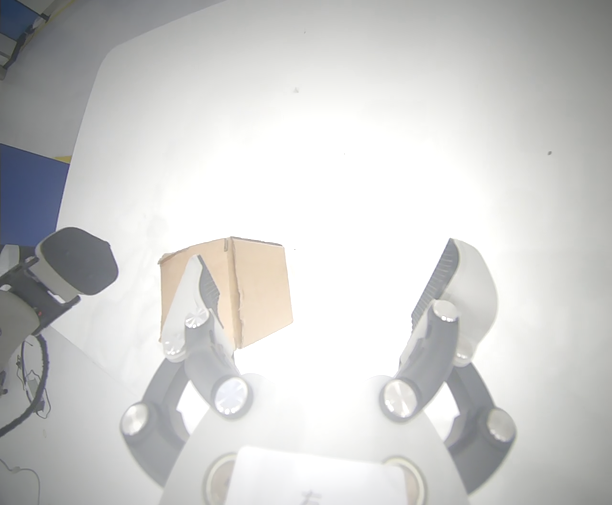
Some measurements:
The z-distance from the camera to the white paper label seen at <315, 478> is 4 cm.
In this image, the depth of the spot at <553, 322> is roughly 17 cm.
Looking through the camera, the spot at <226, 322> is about 15 cm away.
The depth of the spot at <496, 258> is 18 cm.
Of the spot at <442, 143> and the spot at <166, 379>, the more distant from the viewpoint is the spot at <442, 143>.
